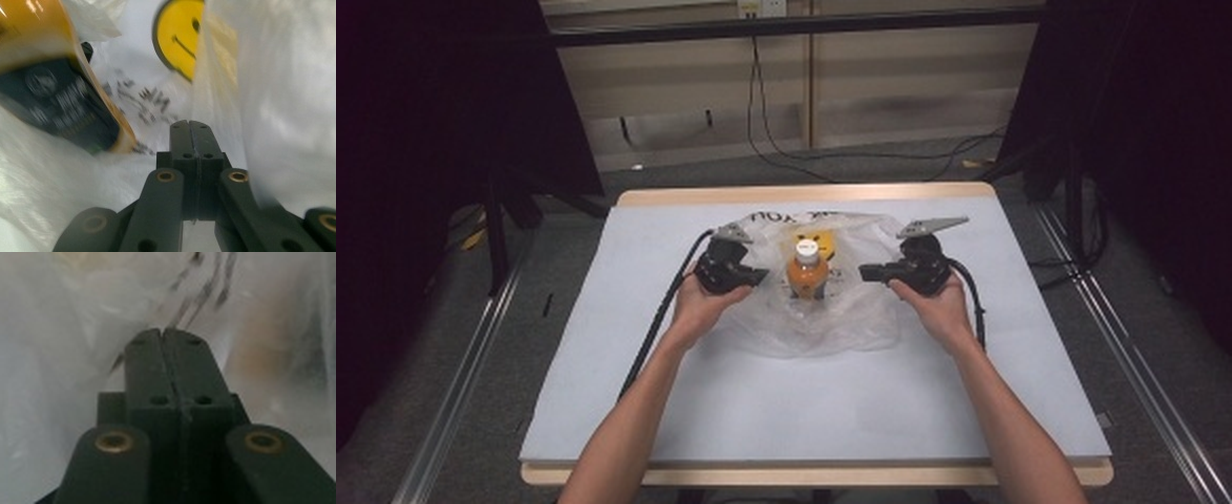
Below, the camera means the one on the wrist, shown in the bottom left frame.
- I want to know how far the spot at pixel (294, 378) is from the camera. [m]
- Around 0.182 meters.
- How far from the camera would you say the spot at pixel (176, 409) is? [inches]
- Around 3.3 inches.
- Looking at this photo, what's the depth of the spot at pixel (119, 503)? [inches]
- Around 2.4 inches.
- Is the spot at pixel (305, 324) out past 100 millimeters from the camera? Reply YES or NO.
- YES.
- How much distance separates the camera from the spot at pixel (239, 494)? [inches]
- Around 2.7 inches.
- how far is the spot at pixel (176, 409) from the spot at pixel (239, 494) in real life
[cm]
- Around 2.1 centimeters.
